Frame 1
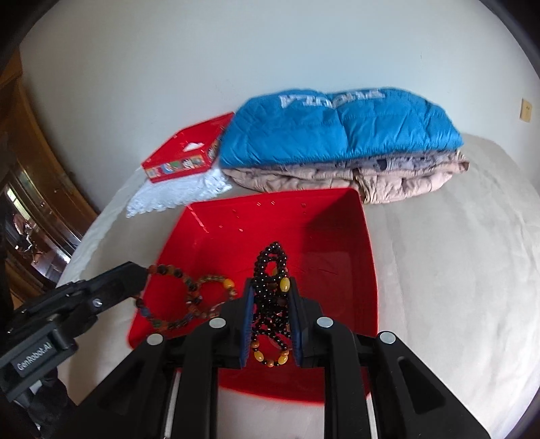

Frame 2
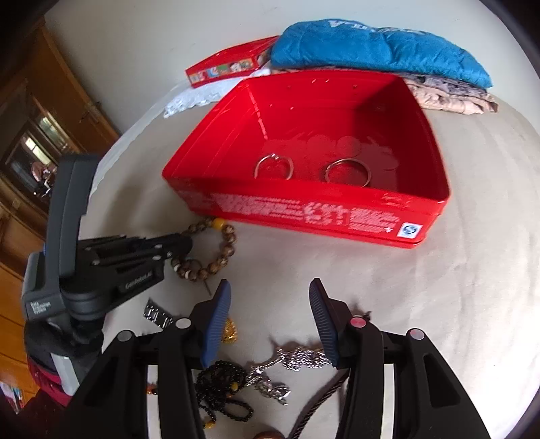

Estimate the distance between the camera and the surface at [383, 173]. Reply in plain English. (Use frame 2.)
Looking through the camera, the surface at [383, 173] is about 19.4 centimeters away.
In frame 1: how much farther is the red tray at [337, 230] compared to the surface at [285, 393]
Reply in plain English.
Behind the surface at [285, 393], at a greater camera distance, sits the red tray at [337, 230], by 12.0 centimeters.
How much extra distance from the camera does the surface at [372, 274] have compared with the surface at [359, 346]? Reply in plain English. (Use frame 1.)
The camera's distance to the surface at [372, 274] is greater than its distance to the surface at [359, 346] by 9.9 centimeters.
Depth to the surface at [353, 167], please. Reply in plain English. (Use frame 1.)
Along the camera's viewing axis, the surface at [353, 167] is 32.0 centimeters out.
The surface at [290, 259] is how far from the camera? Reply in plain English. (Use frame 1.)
Along the camera's viewing axis, the surface at [290, 259] is 27.4 centimeters out.
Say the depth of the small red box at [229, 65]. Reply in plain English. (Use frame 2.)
In camera coordinates, the small red box at [229, 65] has a depth of 39.1 centimeters.
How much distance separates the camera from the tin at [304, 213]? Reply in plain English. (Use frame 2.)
The camera is separated from the tin at [304, 213] by 15.8 centimeters.
